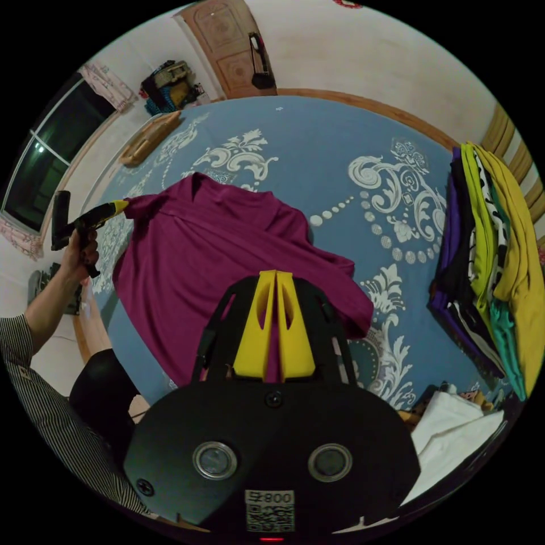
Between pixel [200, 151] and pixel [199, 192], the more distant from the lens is pixel [200, 151].
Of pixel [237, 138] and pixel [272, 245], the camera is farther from pixel [237, 138].
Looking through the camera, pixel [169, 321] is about 29.3 cm away.
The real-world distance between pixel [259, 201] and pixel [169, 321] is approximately 31.3 cm.
